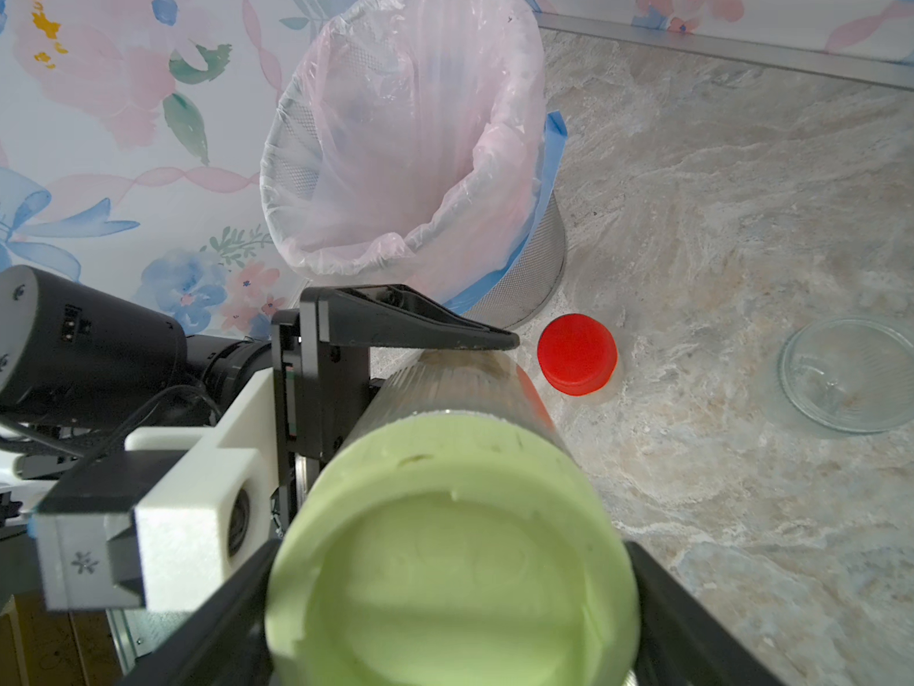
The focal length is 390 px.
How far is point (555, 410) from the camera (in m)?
0.483
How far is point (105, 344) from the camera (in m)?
0.166
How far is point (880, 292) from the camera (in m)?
0.371
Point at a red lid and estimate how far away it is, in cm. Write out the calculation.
Location: (576, 351)
Edge pixels: (541, 336), (612, 373)
Apparent span = √((612 − 541)² + (373 − 336)²) = 80 px
Actual span ≈ 7.1 cm
Depth = focal length × actual span / apparent span = 390 × 7.1 / 80 = 34.6 cm
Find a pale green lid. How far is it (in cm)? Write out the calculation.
Location: (453, 571)
Edge pixels: (280, 549), (624, 549)
Apparent span = 624 − 280 = 344 px
Actual span ≈ 6.6 cm
Depth = focal length × actual span / apparent span = 390 × 6.6 / 344 = 7.5 cm
